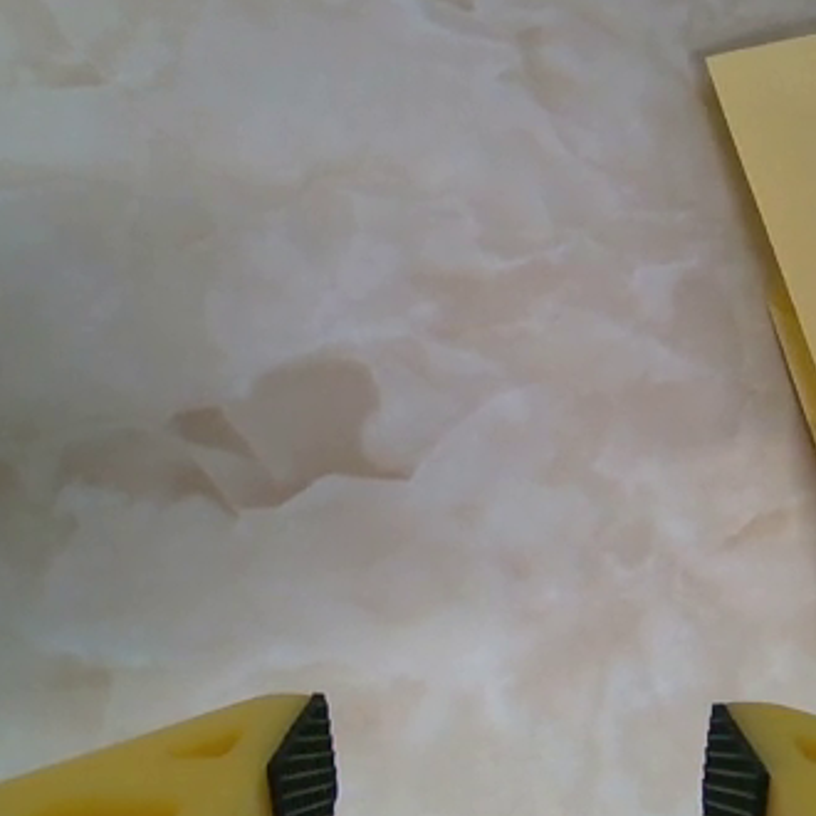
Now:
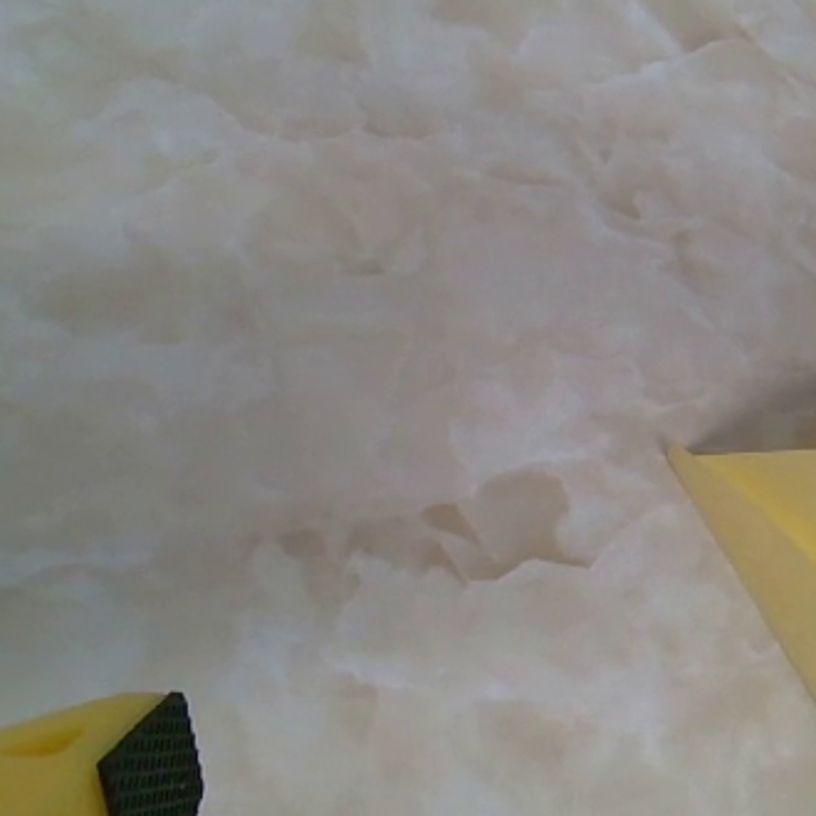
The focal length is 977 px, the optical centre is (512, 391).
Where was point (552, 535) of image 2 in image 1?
[357, 440]
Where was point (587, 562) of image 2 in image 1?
[405, 473]
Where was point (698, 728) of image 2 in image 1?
[554, 671]
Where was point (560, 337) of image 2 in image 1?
[364, 171]
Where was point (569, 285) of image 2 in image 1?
[377, 100]
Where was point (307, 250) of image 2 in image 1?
out of view
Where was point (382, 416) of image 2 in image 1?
[104, 289]
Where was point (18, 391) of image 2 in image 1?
out of view
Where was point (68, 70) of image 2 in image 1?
out of view
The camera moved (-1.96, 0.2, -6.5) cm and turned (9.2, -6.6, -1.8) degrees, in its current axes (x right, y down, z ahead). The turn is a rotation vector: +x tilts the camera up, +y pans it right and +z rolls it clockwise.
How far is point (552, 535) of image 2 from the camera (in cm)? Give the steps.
In image 1: (357, 440)
Lens distortion: small
With the camera's turn undone = (357, 440) rotated by (-9.2, 6.6, 1.8) degrees = (465, 595)
Disparity in x = 465 - 552 = -87 px
Pixels from centre = 465 - 512 = -47 px
Depth = (focal length * move right - pixels from centre * move ahead) / disparity = (977 * (-1.96) - (-47) * (-6.5)) / (-87) = (-1914.92 - 305.5) / (-87) = -2220.42 / (-87) = 25.5 cm
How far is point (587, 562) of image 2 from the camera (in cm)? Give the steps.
In image 1: (405, 473)
Lens distortion: small
With the camera's turn undone = (405, 473) rotated by (-9.2, 6.6, 1.8) degrees = (512, 632)
Disparity in x = 512 - 587 = -75 px
Pixels from centre = 512 - 512 = 0 px
Depth = (focal length * move right - pixels from centre * move ahead) / disparity = (977 * (-1.96) - 0 * (-6.5)) / (-75) = (-1914.92 - 0) / (-75) = -1914.92 / (-75) = 25.5 cm
